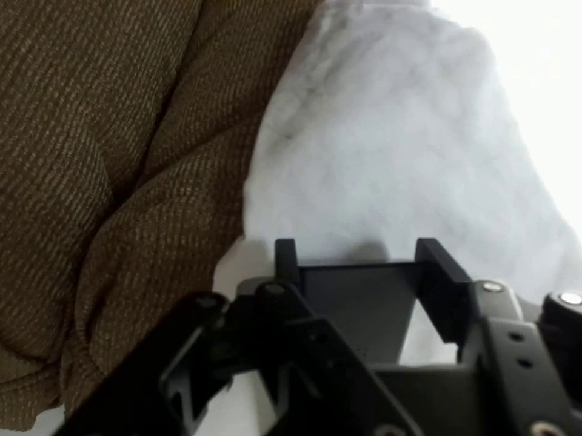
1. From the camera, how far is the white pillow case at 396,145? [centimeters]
approximately 19.3cm
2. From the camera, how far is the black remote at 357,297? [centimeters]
approximately 17.4cm
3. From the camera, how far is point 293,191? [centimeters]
approximately 18.9cm
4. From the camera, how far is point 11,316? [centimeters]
approximately 21.0cm
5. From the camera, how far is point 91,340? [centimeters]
approximately 22.2cm
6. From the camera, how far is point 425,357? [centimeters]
approximately 19.7cm
